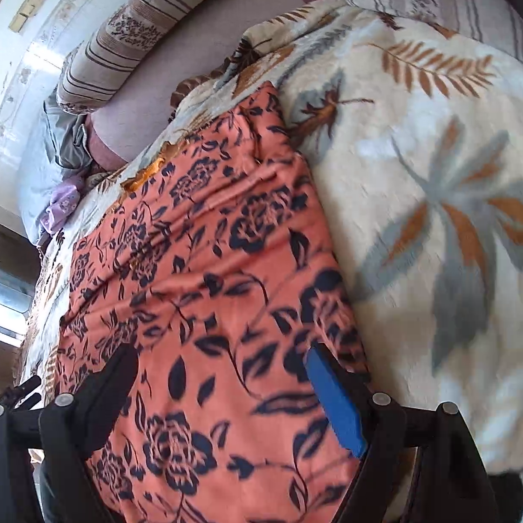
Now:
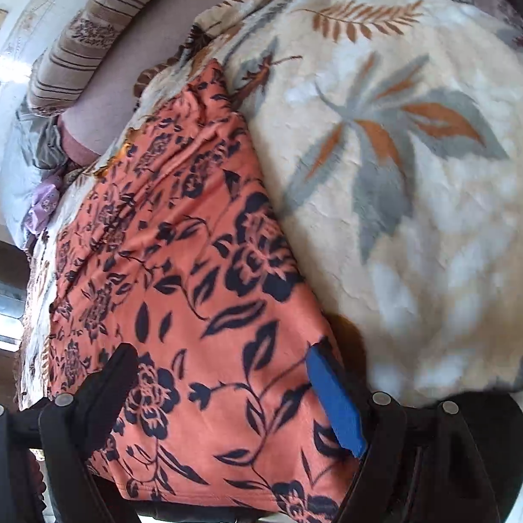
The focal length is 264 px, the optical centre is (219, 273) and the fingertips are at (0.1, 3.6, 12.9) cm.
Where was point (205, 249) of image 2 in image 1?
[260, 316]
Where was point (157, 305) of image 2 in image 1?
[196, 365]
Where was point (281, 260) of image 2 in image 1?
[354, 356]
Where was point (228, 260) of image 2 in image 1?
[290, 339]
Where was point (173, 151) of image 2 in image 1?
[222, 184]
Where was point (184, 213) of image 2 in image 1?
[236, 267]
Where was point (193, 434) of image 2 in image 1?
[227, 498]
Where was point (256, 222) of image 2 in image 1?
[328, 305]
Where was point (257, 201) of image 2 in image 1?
[331, 280]
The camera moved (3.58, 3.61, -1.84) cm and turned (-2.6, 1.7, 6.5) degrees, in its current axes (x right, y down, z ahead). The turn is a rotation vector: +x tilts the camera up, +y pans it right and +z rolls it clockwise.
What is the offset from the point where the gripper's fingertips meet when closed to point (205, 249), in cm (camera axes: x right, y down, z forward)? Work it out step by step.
Match in image 1: (260, 316)
Lens distortion: small
With the camera's turn undone = (260, 316) rotated by (2.6, -1.7, -6.5) degrees = (256, 299)
Shift in x = 256 - 205 = 51 px
Pixels from centre = 256 - 219 = 37 px
Depth = (focal length * move right - pixels from centre * move ahead) / shift = (264 * 3.58 - 37 * (-1.84)) / 51 = (945.12 - (-68.08)) / 51 = 1013.2 / 51 = 19.9 cm
Right of the camera = (x - centre x) * depth / focal length = (205 - 219) * 19.9 / 264 = -1.1 cm
Down from the camera = (y - centre y) * depth / focal length = (249 - 273) * 19.9 / 264 = -1.8 cm
Offset = (right, down, depth) - fingertips = (-1.1, -1.8, 19.9) - (0.1, 3.6, 12.9) = (-1.2, -5.4, 7.0) cm
Would closing now pinch that exact spot? no
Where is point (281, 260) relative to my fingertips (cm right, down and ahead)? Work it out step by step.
Match in image 1: (354, 356)
Lens distortion: too large to triangulate
Estimated depth ~ 13.8 cm
Right of the camera = (x - centre x) * depth / focal length = (281 - 219) * 13.8 / 264 = 3.2 cm
Down from the camera = (y - centre y) * depth / focal length = (260 - 273) * 13.8 / 264 = -0.7 cm
Offset = (right, down, depth) - fingertips = (3.2, -0.7, 13.8) - (0.1, 3.6, 12.9) = (3.1, -4.3, 0.9) cm
Would closing now pinch that exact spot? no
